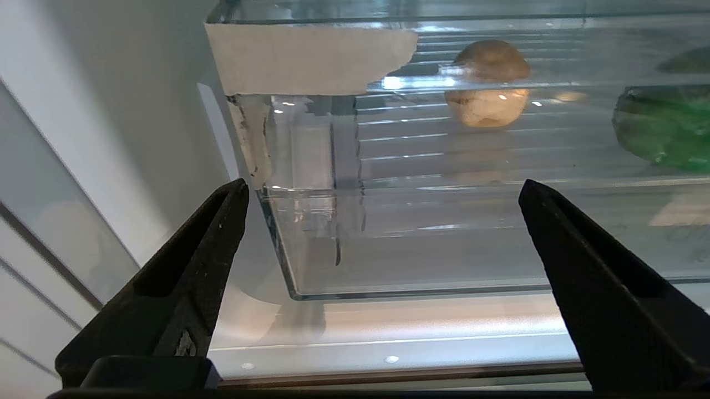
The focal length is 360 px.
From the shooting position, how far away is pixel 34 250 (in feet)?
0.522

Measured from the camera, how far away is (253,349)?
6.88 inches
